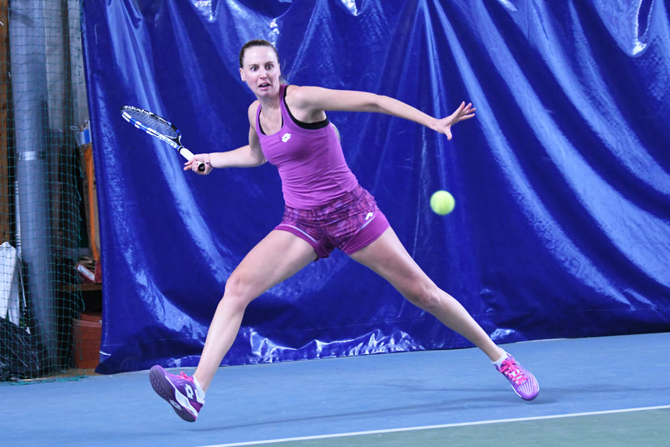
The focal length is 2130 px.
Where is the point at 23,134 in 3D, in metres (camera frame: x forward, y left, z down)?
(14.01, 2.06, -0.58)

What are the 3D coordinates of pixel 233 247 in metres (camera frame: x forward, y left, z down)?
(14.38, 0.69, 0.16)

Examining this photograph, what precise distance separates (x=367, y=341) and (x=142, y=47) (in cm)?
257

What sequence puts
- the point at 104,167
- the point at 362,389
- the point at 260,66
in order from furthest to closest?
the point at 104,167, the point at 362,389, the point at 260,66

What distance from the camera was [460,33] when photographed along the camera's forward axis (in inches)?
590

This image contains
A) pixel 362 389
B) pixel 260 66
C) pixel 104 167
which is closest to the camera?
pixel 260 66

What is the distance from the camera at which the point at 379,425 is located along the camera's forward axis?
8717 millimetres

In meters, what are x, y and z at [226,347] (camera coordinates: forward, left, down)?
(8.89, 0.45, 0.52)

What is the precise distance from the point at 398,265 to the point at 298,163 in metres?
0.62

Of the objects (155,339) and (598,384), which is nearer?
(598,384)

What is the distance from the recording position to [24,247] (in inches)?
551

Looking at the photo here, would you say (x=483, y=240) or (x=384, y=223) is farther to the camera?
(x=483, y=240)

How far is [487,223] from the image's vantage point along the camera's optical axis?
15.1 metres

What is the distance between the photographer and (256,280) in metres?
8.96

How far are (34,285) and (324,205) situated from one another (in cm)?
512

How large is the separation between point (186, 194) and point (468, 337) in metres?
4.73

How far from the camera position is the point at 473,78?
15.0 metres

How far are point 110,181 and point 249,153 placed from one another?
4146 millimetres

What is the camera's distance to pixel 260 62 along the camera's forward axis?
9.06 metres

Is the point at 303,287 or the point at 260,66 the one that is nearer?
the point at 260,66

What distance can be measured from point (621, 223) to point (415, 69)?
6.45ft

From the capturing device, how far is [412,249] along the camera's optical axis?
48.5ft

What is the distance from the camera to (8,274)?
13714 millimetres
